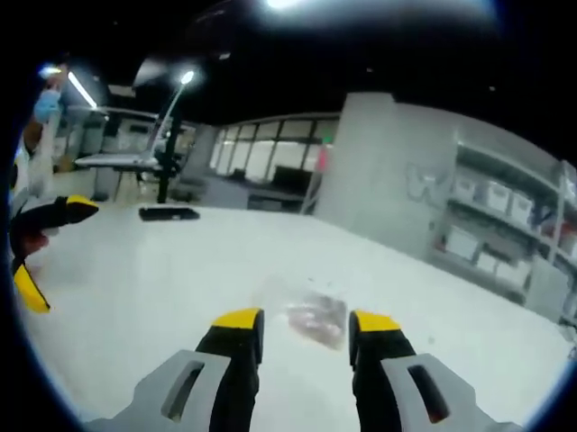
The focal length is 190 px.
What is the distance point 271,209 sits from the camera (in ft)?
7.988

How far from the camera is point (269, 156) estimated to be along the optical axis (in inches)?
165.27

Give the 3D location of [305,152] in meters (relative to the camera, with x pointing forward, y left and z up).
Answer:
(3.743, -0.086, 1.475)

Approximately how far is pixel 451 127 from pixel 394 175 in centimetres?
115.4

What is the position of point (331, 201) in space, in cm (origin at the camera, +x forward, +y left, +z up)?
(265.5, -42.5, 32.6)

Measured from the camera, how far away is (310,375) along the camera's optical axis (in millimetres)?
133

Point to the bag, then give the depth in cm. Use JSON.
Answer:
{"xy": [315, 319], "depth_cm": 20.9}

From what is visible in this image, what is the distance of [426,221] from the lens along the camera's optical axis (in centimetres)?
203.7

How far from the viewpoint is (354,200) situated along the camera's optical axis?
2480mm

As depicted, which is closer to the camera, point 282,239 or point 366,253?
point 282,239

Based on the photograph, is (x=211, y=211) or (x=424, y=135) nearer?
(x=211, y=211)

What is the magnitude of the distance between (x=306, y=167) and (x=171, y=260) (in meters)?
3.713

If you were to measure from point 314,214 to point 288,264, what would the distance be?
2453 mm

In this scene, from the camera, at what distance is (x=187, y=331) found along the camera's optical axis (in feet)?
0.455

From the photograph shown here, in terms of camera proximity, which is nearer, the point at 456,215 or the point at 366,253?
the point at 366,253

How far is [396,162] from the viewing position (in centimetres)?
223.7

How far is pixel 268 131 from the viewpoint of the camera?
4.202 metres

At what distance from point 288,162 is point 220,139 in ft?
7.593
